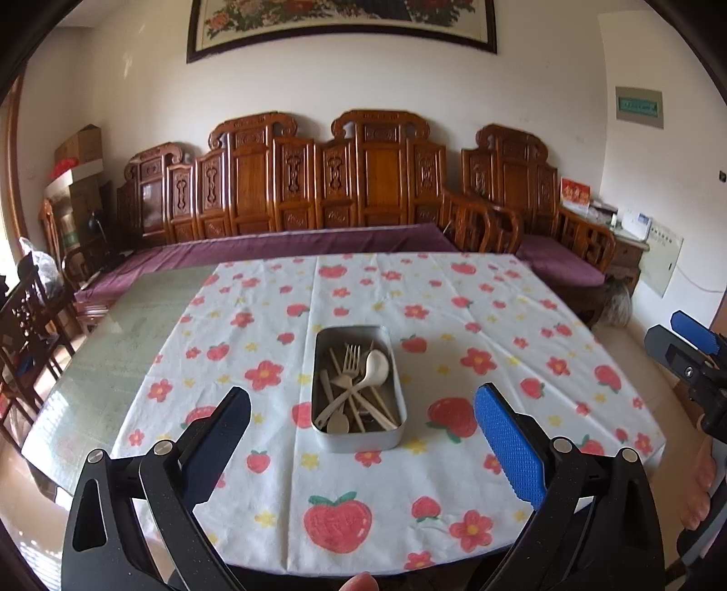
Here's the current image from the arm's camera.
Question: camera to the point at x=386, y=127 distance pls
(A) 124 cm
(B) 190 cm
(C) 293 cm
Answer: (A) 124 cm

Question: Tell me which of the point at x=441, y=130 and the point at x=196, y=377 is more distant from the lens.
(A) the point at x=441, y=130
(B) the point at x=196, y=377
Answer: (A) the point at x=441, y=130

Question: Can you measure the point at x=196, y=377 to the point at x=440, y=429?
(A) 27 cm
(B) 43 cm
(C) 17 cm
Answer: (B) 43 cm

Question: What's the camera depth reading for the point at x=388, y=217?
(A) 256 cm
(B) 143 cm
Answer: (B) 143 cm

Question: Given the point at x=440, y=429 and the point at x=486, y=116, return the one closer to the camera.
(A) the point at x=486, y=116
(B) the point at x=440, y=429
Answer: (B) the point at x=440, y=429

